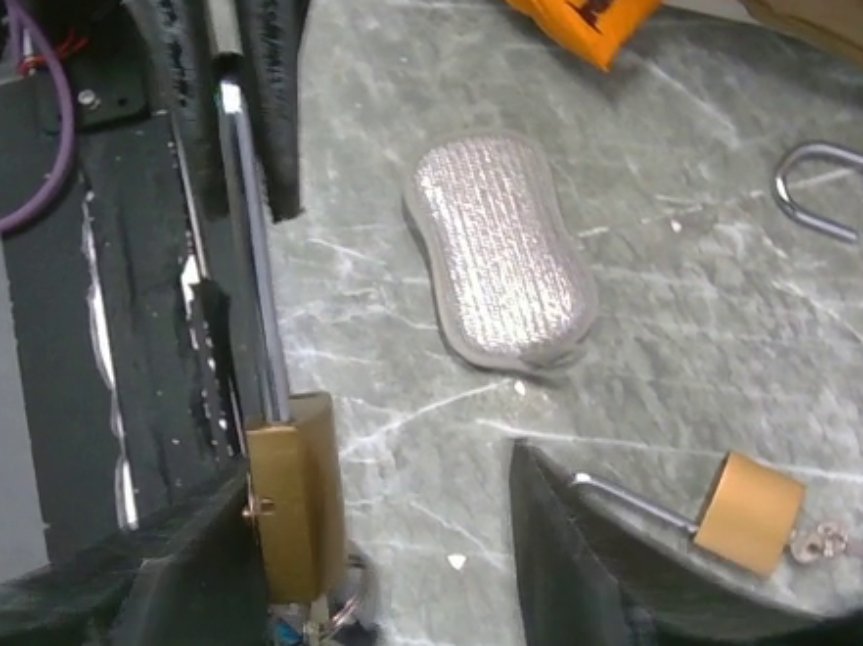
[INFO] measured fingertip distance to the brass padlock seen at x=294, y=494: 4.1 centimetres
